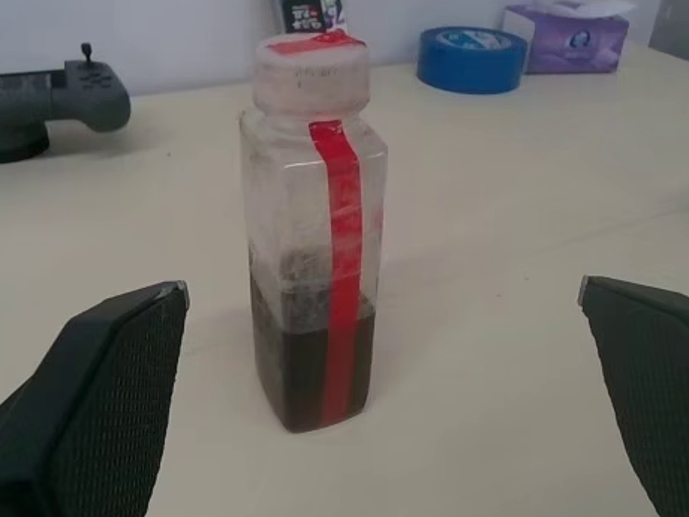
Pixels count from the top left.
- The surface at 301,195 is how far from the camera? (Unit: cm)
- 19.1cm
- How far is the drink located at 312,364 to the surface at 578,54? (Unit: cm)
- 60.1cm
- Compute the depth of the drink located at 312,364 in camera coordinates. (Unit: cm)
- 23.4cm
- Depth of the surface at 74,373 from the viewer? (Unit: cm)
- 6.8cm
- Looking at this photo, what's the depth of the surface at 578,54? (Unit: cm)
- 68.2cm
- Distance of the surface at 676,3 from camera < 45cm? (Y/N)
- N
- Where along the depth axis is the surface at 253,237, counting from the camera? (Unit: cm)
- 22.7cm
